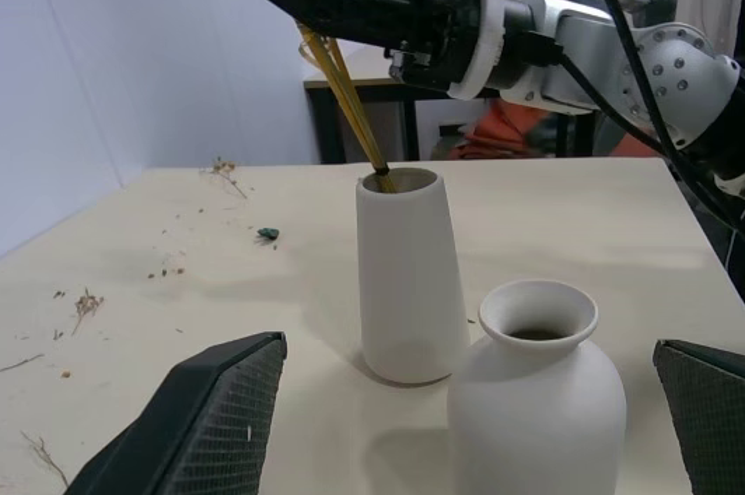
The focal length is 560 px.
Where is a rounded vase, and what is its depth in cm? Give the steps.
Location: (538, 443)
Edges: (451, 443), (623, 431)
Size in the image = √((623 - 451)² + (443 - 431)²) = 172 px
Actual size ≈ 7.1 cm
Depth = focal length × actual size / size in the image = 560 × 7.1 / 172 = 23.1 cm
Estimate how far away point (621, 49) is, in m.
0.299
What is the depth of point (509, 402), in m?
0.212
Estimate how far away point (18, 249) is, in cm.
65.4
